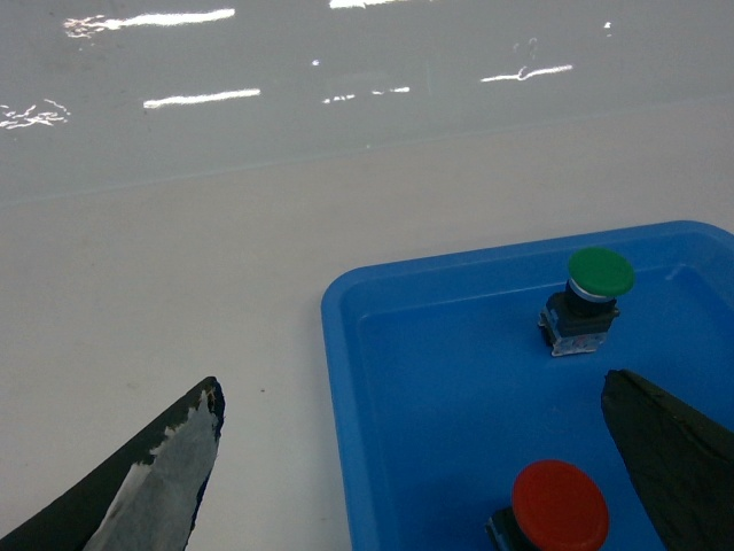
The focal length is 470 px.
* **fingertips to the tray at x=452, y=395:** right by 4.3 cm, down by 14.5 cm, forward by 15.1 cm
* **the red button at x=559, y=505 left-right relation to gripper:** right
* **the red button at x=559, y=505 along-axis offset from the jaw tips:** 4.1 cm
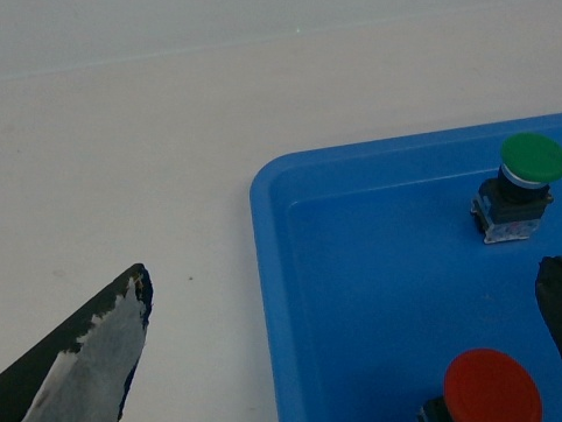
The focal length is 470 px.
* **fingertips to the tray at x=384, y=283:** right by 4.3 cm, down by 14.7 cm, forward by 15.1 cm
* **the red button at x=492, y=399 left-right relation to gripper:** right
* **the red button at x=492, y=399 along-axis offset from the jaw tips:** 4.0 cm
